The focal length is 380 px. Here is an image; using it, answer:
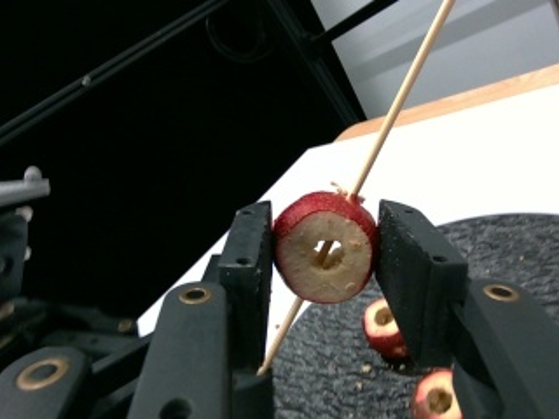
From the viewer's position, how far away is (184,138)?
1.343 meters

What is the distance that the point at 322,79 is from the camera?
146.3cm

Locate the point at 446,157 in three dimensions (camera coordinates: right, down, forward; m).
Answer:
(0.153, -0.047, 0.340)

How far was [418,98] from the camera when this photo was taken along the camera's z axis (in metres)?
1.624

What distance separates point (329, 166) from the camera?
20.17 inches

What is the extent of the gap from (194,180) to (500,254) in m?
1.249

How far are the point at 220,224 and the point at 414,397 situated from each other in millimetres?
1293

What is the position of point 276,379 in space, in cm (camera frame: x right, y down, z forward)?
(-0.1, 9.8, 21.9)

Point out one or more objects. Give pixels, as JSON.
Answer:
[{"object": "skewer", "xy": [395, 100]}, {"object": "cored red fruit ring", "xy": [325, 247]}]

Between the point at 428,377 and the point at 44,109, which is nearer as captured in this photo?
the point at 428,377

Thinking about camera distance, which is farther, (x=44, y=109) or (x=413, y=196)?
(x=44, y=109)

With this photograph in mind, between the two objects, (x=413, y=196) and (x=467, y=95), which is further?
(x=467, y=95)

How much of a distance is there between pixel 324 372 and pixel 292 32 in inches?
55.20

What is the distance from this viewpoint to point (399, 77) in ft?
5.315

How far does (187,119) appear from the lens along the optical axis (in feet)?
4.423

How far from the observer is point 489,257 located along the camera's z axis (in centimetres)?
19.8

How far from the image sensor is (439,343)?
0.073 meters

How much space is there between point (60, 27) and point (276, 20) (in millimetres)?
697
